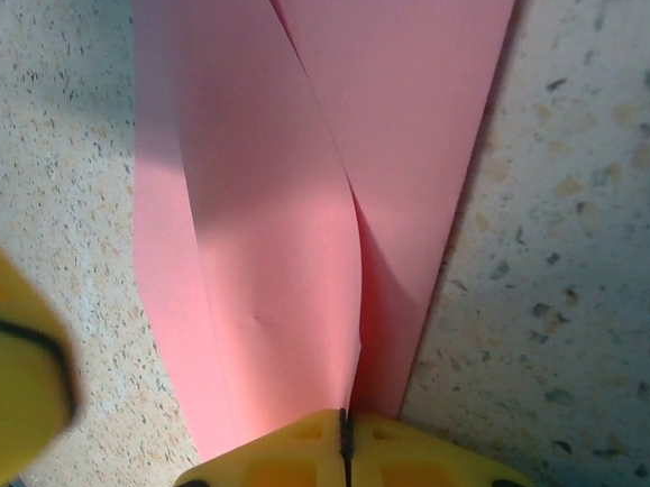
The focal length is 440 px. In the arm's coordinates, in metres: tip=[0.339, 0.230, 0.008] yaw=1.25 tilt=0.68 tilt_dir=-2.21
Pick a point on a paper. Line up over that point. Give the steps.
Paper: at (285, 221)
Spot straight below the gripper: (354, 429)
Gap right in the picture ≈ -0.016 m
Gap up in the picture ≈ 0.044 m
Picture right, in the arm's axes = (cos(yaw), sin(yaw)) = (cos(1.25), sin(1.25)) = (0.315, 0.949)
Picture up, in the arm's axes = (-sin(yaw), cos(yaw)) = (-0.949, 0.315)
Move = gap right · picture right + gap up · picture up = -0.016 · (0.315, 0.949) + 0.044 · (-0.949, 0.315) = (-0.047, -0.001) m
Target = tip + move = (0.339, 0.230) + (-0.047, -0.001) = (0.292, 0.229) m
Distance to move = √((-0.047)² + (-0.001)²) = 0.047 m
Lined up to begin with (within 0.02 m)? 0.047 ≥ 0.02, so no
